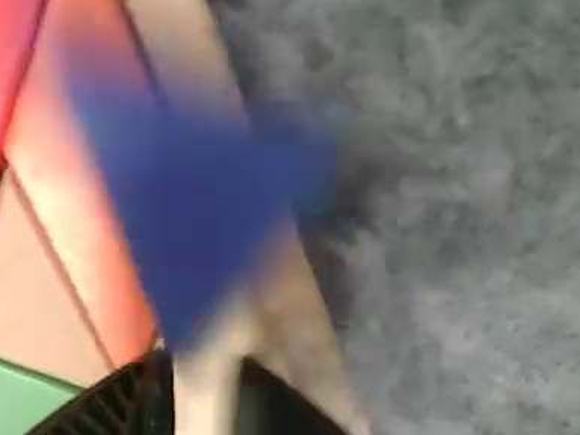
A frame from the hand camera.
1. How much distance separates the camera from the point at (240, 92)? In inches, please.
Close to 4.3 inches.
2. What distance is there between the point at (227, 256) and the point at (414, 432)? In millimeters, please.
Around 59 millimeters.
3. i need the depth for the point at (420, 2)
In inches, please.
4.2 inches or so.
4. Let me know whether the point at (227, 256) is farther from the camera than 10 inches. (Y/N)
N
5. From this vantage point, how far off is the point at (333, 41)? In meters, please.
Estimated at 0.107 meters.
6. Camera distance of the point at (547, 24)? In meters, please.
0.110 meters.
